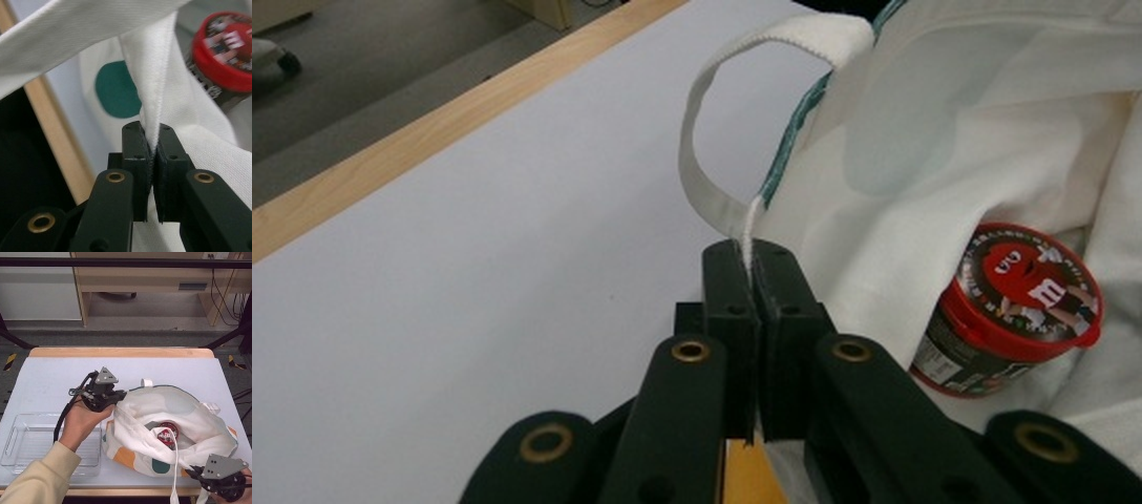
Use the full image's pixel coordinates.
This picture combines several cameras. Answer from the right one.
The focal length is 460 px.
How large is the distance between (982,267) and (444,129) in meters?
0.415

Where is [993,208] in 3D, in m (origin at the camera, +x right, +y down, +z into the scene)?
(0.149, -0.021, 0.225)

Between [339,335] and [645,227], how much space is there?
195mm

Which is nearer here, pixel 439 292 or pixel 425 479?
pixel 425 479

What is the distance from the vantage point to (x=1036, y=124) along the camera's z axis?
0.755ft

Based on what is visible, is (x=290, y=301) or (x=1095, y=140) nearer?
(x=1095, y=140)

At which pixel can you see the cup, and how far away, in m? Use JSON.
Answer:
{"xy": [1012, 305], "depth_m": 0.192}

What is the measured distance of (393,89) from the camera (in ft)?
4.452

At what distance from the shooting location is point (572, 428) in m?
0.060

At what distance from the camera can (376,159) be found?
37.7 centimetres

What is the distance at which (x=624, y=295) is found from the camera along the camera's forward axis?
282mm

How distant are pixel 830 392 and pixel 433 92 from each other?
1.591 meters

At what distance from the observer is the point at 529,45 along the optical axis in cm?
148.3

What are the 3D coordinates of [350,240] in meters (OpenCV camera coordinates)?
(-0.234, -0.007, 0.307)

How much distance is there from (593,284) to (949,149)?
0.214m

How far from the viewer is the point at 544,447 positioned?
5.8cm

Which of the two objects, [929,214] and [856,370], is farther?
[929,214]

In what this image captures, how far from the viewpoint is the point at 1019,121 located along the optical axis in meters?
0.229
